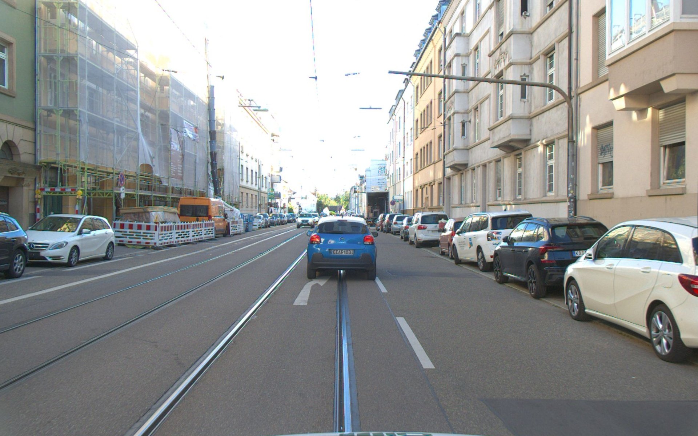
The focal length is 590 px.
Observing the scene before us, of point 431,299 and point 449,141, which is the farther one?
point 449,141

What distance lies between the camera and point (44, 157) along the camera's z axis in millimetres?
23800

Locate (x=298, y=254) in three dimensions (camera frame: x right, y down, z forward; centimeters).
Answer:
(-221, 152, 2313)

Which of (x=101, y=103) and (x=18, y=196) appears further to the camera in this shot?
(x=101, y=103)

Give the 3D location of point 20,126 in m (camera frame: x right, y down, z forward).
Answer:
(-12.66, -3.17, 22.20)

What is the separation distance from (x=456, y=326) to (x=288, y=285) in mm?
5419

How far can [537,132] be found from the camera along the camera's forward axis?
76.3 feet

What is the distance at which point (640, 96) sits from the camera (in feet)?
48.5

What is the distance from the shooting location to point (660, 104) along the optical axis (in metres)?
14.4

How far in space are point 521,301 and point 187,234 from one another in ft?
74.7

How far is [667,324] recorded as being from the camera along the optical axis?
677 centimetres

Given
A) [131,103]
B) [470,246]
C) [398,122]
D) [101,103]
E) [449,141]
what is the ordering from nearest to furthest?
[470,246], [101,103], [131,103], [449,141], [398,122]

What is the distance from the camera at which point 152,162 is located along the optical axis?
1283 inches

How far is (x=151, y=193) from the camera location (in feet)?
107

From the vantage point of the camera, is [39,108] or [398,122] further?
[398,122]

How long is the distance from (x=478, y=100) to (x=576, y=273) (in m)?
25.0

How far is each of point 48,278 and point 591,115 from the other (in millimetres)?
16108

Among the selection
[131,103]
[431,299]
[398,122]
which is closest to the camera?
[431,299]

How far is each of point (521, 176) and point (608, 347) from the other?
19713 mm

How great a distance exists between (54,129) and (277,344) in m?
22.1

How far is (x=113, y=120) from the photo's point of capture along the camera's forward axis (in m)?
26.9

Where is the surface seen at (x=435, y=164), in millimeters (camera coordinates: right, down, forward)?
(6619, -3857, 47929)

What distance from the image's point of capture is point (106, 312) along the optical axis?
370 inches
